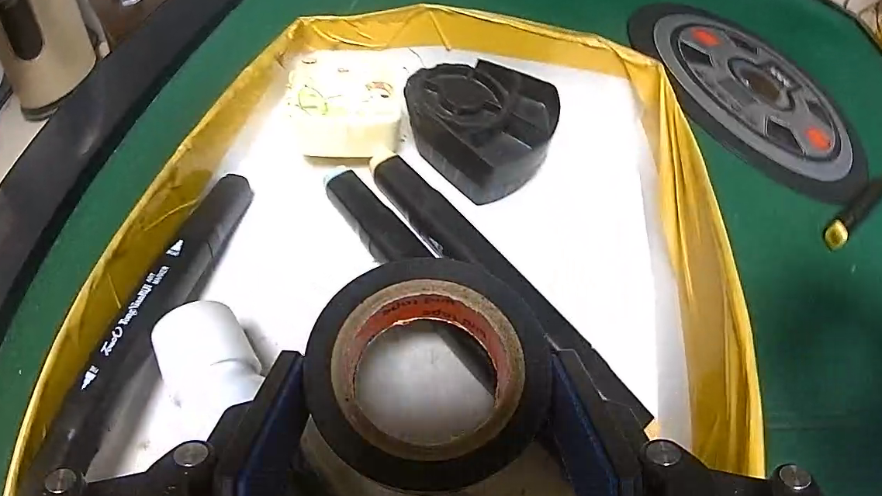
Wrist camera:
Input: How much jaw opening does the tape roll at x=455, y=293 require?
Options: 11.8 cm | 5.6 cm
Output: 5.6 cm
Input: In this picture, how far from the camera is the tape roll at x=455, y=293?
Options: 18.7 cm | 11.8 cm
Output: 11.8 cm
